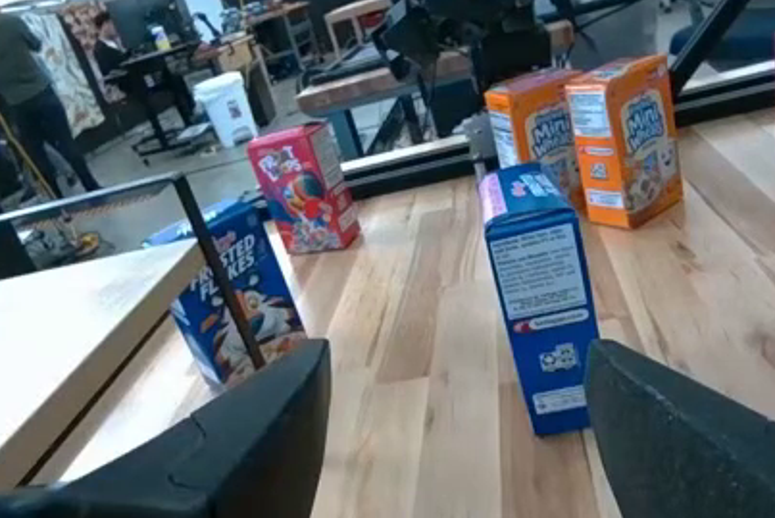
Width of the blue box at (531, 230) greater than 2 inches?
no
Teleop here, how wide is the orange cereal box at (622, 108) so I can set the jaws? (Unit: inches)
3.3 inches
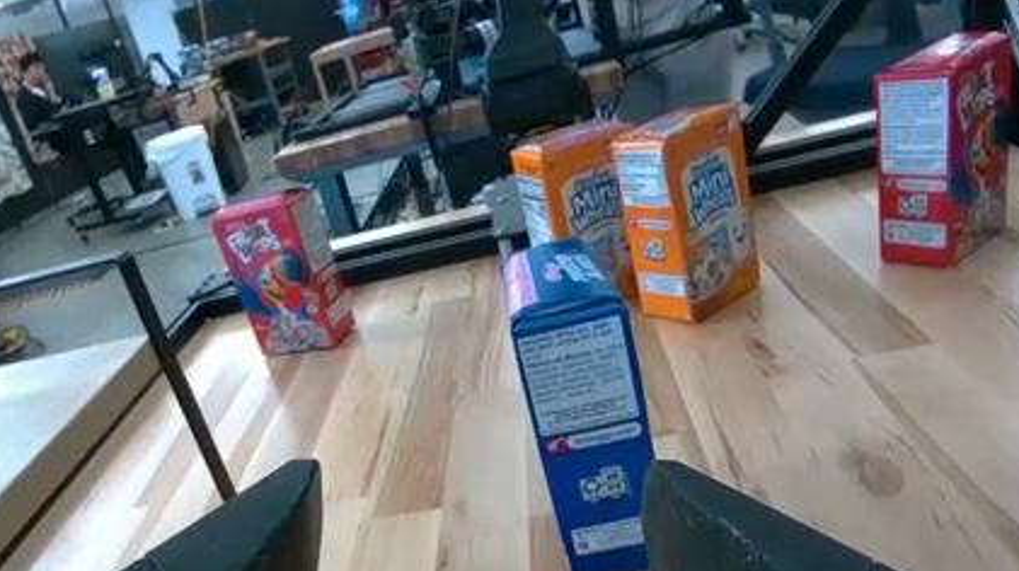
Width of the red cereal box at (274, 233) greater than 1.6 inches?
yes
